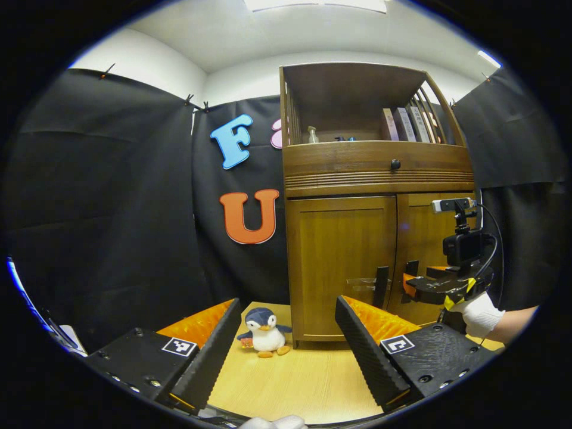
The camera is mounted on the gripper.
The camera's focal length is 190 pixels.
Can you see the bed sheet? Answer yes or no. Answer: no
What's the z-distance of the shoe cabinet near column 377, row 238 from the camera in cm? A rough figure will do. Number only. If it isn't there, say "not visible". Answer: 42
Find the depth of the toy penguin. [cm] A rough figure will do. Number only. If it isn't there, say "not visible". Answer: 49
